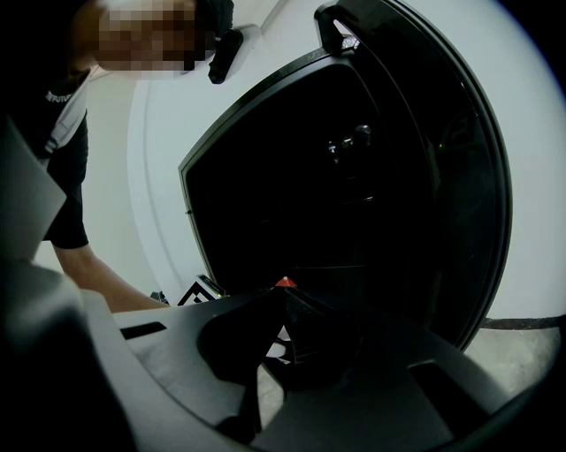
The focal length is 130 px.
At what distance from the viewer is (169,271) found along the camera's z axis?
1.679 feet

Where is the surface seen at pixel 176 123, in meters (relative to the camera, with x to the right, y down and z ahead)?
(-0.591, -0.554, 0.504)

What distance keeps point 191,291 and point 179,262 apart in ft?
1.719

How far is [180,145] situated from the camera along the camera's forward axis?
1.707ft

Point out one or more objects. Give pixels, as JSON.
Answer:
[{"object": "black fridge", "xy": [354, 177]}]

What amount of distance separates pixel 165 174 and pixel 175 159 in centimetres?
9.2

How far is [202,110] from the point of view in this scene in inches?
18.07

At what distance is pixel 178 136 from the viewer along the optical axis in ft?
1.676

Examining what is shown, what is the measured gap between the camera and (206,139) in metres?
0.189

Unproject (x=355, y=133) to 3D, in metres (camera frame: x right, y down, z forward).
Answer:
(0.085, -0.107, 0.129)

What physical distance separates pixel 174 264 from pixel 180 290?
5.47 inches

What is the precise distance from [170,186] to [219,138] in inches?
22.73

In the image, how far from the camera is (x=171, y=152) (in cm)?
51.5

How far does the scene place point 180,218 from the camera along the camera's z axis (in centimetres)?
55.3

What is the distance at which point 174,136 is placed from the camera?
0.512 meters
